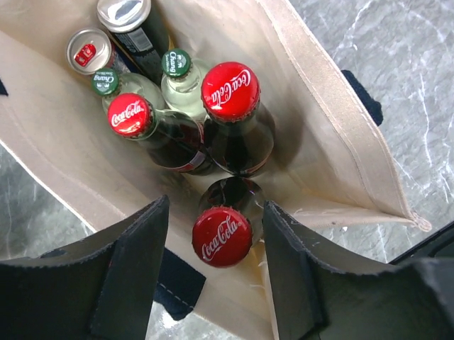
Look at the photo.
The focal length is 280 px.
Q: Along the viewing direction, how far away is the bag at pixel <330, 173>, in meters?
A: Roughly 0.220 meters
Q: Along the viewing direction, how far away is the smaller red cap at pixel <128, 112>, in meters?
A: Roughly 0.167 meters
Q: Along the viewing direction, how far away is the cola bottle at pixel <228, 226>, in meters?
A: Roughly 0.121 meters
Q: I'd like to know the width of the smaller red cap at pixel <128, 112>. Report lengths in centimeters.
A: Roughly 2.6 centimeters
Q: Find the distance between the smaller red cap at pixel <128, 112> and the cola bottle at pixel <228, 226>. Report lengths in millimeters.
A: Roughly 96 millimeters
